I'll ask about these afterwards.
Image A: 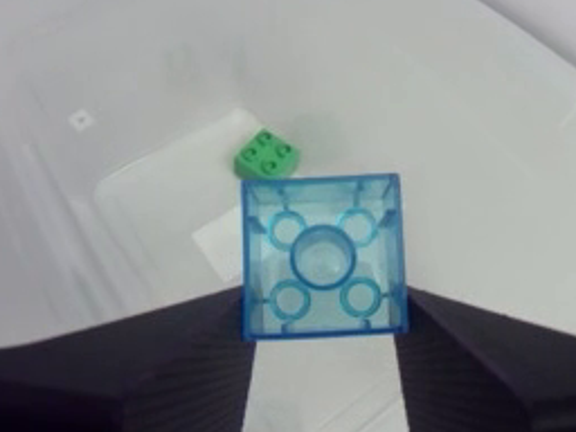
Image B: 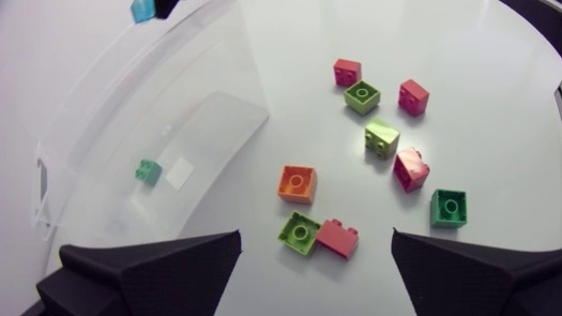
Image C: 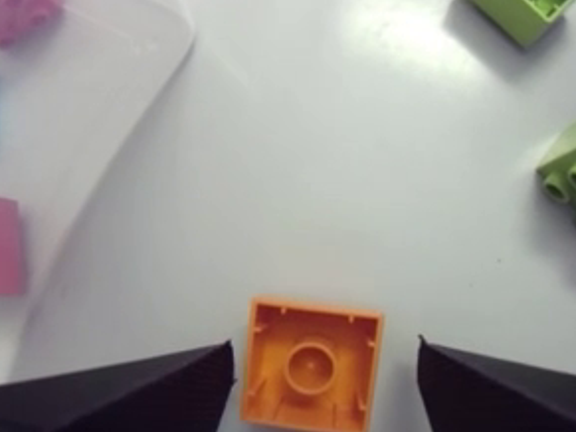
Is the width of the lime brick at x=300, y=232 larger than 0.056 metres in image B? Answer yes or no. no
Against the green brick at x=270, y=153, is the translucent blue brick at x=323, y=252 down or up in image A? down
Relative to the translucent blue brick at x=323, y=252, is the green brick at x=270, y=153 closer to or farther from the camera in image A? farther
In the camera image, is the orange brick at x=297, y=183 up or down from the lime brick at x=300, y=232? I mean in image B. up
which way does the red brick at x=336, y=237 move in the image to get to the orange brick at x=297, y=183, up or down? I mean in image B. up
